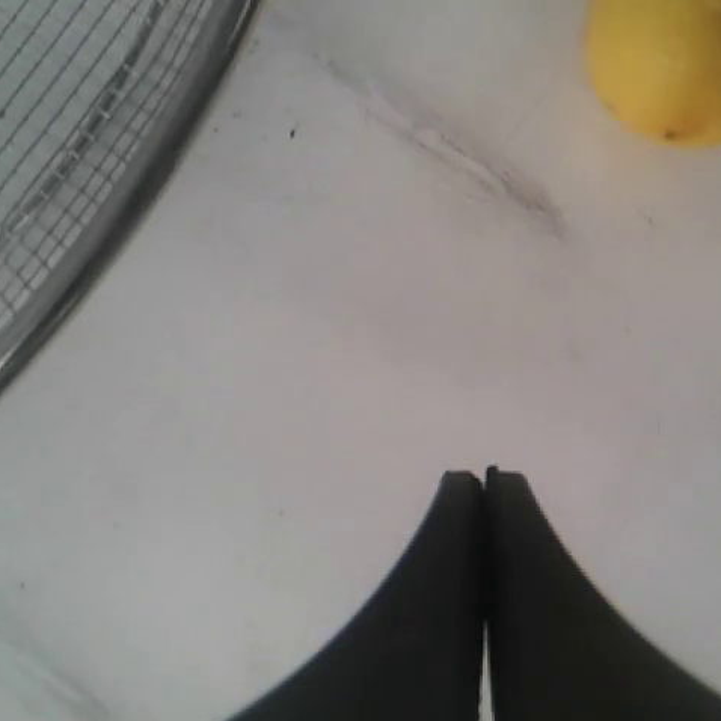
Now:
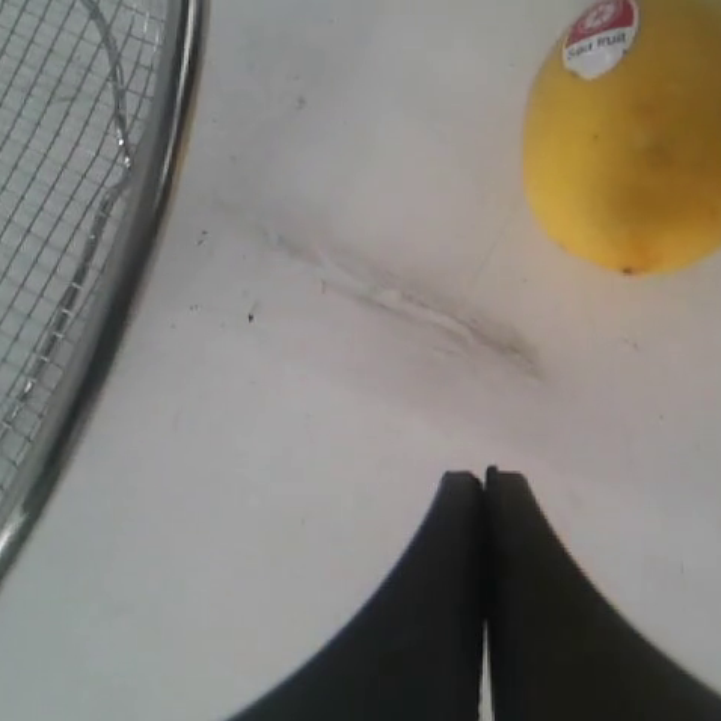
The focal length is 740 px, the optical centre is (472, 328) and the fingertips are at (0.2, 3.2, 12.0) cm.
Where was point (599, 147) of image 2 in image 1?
[674, 6]
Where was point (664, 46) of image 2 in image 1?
out of view
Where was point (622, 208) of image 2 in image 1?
[682, 69]
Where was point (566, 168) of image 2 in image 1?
[636, 23]
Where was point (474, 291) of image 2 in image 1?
[511, 145]
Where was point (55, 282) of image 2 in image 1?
[104, 63]
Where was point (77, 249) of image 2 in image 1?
[131, 32]
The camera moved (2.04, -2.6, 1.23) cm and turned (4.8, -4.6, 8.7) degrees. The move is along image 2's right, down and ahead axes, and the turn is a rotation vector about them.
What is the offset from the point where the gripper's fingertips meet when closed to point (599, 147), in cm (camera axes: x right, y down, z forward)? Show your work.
In image 1: (674, 6)
Lens distortion: small
Without the rotation = (674, 6) rotated by (-4.8, 4.6, -8.7) degrees = (685, 40)
Parallax in y = 40 − 147 = -107 px
Pixels from centre = 40 − 328 = -288 px
Depth = (focal length × move down − pixels from centre × move ahead) / parallax = (740 × (-2.6) − (-288) × 1.23) / (-107) = (-1924 − (-354.24)) / (-107) = -1569.76 / (-107) = 14.7 cm
Right of the camera = (x − centre x) × depth / focal length = (599 − 472) × 14.7 / 740 = 2.5 cm
Down from the camera = (y − centre y) × depth / focal length = (147 − 328) × 14.7 / 740 = -3.6 cm
Offset = (right, down, depth) − fingertips = (2.5, -3.6, 14.7) − (0.2, 3.2, 12.0) = (2.3, -6.8, 2.7) cm
Between the fingers? no
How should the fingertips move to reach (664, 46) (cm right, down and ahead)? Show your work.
In image 1: out of view, so can't triangulate
Estimated depth ≈ 14.6 cm
Right of the camera = (x − centre x) × depth / focal length = (664 − 472) × 14.6 / 740 = 3.8 cm
Down from the camera = (y − centre y) × depth / focal length = (46 − 328) × 14.6 / 740 = -5.6 cm
Offset = (right, down, depth) − fingertips = (3.8, -5.6, 14.6) − (0.2, 3.2, 12.0) = (3.6, -8.8, 2.6) cm
Between the fingers? no
